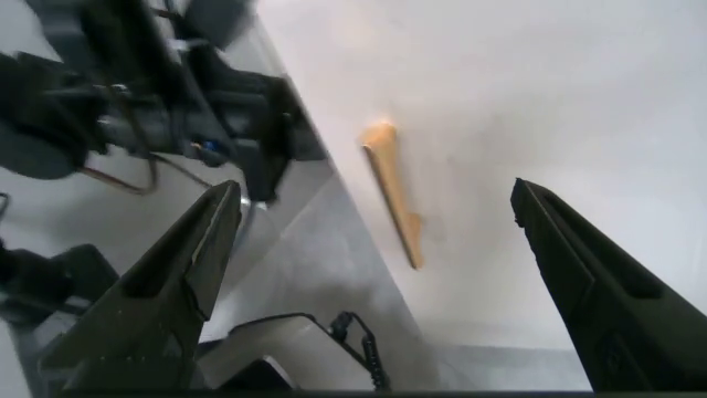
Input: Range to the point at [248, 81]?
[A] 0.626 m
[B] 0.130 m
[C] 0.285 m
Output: [C]
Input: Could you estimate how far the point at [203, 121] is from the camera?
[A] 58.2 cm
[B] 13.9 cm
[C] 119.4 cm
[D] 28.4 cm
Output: [D]
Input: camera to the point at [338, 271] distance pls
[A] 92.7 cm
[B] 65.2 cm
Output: [A]
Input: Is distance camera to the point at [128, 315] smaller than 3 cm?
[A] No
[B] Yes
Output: [A]
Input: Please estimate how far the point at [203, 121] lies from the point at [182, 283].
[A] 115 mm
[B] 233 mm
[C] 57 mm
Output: [B]
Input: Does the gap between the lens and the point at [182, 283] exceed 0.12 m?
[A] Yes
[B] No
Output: [B]
